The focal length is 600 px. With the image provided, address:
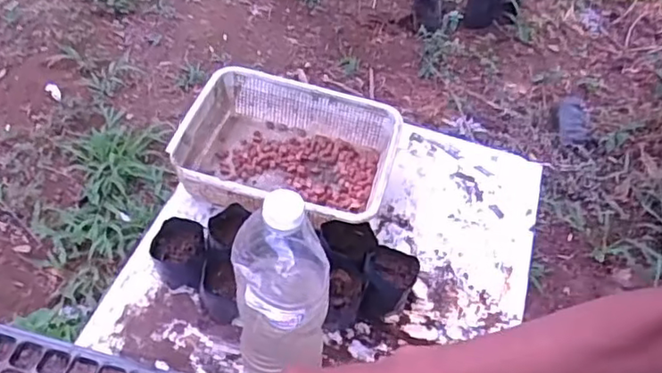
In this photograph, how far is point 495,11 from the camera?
2249mm

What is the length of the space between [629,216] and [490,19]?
935 millimetres

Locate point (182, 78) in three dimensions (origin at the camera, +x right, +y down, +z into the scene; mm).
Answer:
(-526, -380, 2129)

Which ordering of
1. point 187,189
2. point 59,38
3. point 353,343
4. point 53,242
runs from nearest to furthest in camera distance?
1. point 353,343
2. point 187,189
3. point 53,242
4. point 59,38

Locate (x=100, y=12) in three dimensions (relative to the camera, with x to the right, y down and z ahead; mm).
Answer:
(-871, -659, 2273)

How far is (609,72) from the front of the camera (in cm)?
226.6

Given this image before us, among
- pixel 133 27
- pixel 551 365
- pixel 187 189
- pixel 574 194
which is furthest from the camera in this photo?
pixel 133 27

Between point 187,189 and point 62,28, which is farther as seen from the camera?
point 62,28

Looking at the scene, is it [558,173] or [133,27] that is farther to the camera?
[133,27]

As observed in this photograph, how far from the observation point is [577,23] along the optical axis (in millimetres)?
2503

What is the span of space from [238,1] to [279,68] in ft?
1.526

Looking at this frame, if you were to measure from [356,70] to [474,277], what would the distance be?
1.495 meters

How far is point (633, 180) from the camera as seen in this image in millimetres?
1734

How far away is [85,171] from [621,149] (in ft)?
5.252

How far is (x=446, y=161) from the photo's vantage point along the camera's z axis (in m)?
0.942

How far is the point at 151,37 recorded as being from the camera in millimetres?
2273

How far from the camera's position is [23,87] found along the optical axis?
6.371ft

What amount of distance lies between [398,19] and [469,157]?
4.784 feet

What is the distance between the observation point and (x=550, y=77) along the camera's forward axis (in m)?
2.184

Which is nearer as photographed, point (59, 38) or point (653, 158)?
point (653, 158)

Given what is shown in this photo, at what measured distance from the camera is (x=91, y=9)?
2.260 m

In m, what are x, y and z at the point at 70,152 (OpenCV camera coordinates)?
(-0.778, -0.103, 1.800)

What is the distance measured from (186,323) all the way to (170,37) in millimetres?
1776
